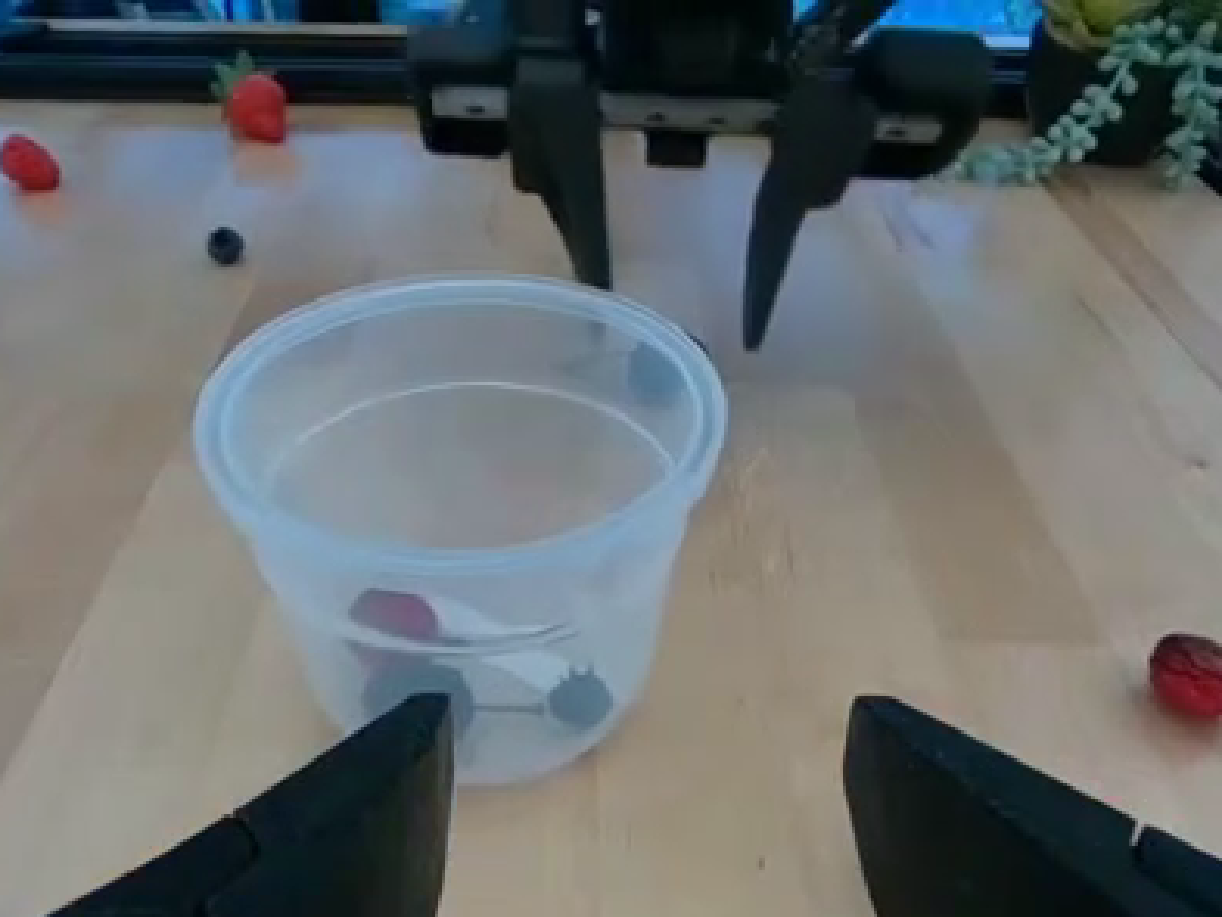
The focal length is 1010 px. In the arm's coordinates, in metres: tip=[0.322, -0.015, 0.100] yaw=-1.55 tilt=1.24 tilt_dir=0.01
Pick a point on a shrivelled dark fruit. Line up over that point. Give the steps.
Shrivelled dark fruit: pixel (579, 697)
Spot straight below the gripper: below the picture
Error right in the picture: about -0.006 m
Error up in the picture: about 0.079 m
Picture right, in the arm's axes = (cos(yaw), sin(yaw)) = (cos(-1.55), sin(-1.55)) = (0.021, -1.000)
Picture up, in the arm's axes = (-sin(yaw), cos(yaw)) = (1.000, 0.021)
Move = error right * picture right + error up * picture up = -0.006 * (0.021, -1.000) + 0.079 * (1.000, 0.021) = (0.079, 0.008) m
Goal = tip + move = (0.322, -0.015) + (0.079, 0.008) = (0.401, -0.007) m
Length of the move = sqrt(0.079^2 + 0.008^2) = 0.079 m
Lined up before moving (within 0.02 m)? 0.079 >= 0.02, so no
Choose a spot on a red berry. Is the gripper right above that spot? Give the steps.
Red berry: pixel (1201, 685)
Spot straight below the gripper: below the picture
Error right in the picture: about 0.148 m
Error up in the picture: about 0.102 m
Picture right, in the arm's axes = (cos(yaw), sin(yaw)) = (cos(-1.55), sin(-1.55)) = (0.021, -1.000)
Picture up, in the arm's axes = (-sin(yaw), cos(yaw)) = (1.000, 0.021)
Move = error right * picture right + error up * picture up = 0.148 * (0.021, -1.000) + 0.102 * (1.000, 0.021) = (0.105, -0.146) m
Goal = tip + move = (0.322, -0.015) + (0.105, -0.146) = (0.427, -0.161) m
Length of the move = sqrt(0.105^2 + (-0.146)^2) = 0.180 m
Lined up (within 0.02 m)? 0.180 >= 0.02, so no
